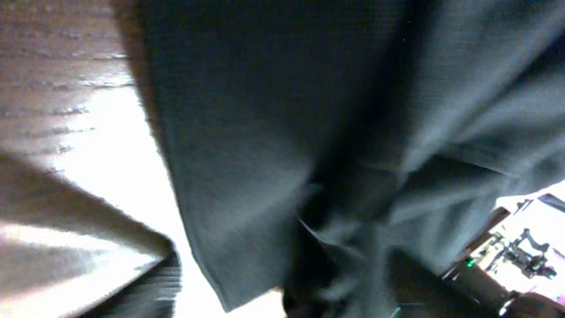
> Would the tool's pointing direction hit within 1 in of the black fabric at (x=324, y=104)?
no
